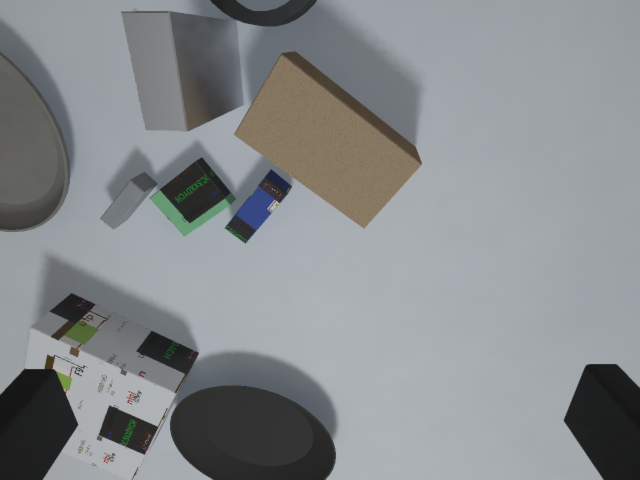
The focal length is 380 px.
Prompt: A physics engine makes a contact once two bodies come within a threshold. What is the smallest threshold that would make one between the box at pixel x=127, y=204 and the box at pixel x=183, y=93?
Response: 9.3 cm

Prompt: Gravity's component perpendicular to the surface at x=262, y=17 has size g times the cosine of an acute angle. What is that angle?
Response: 0 degrees

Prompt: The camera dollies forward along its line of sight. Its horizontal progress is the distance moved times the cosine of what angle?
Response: 61 degrees

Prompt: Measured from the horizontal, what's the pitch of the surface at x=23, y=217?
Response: 34 degrees

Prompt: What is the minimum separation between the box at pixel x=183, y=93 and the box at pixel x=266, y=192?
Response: 5.5 cm

